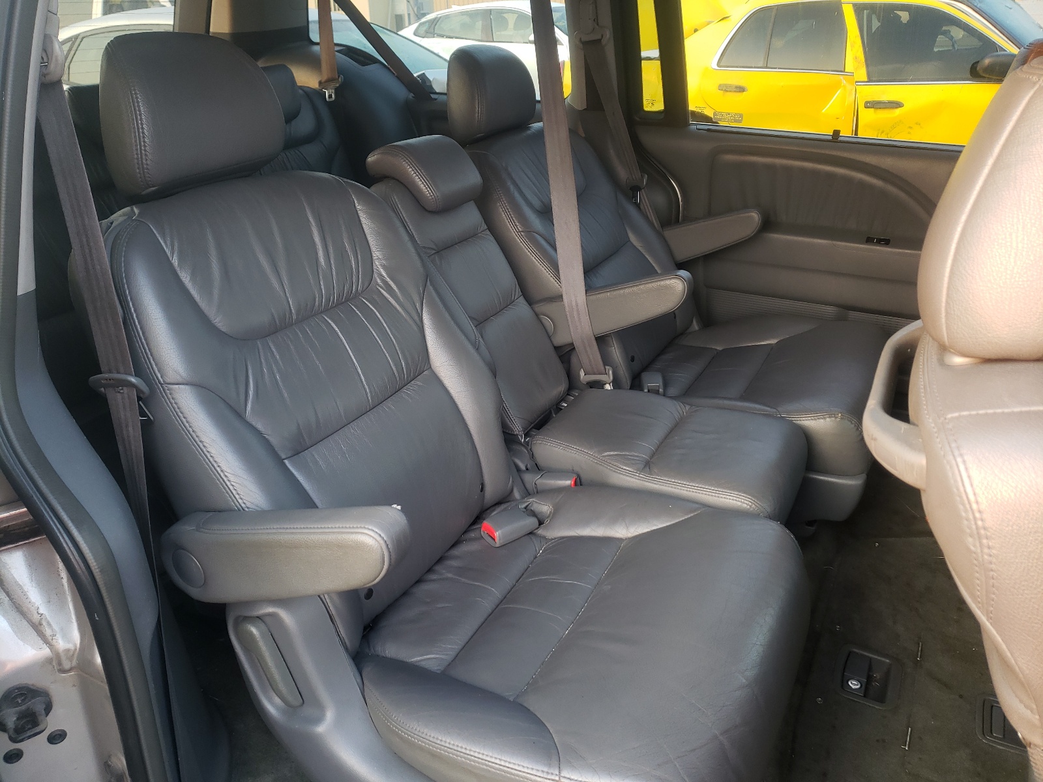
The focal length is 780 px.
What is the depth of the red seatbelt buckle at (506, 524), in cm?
119.4
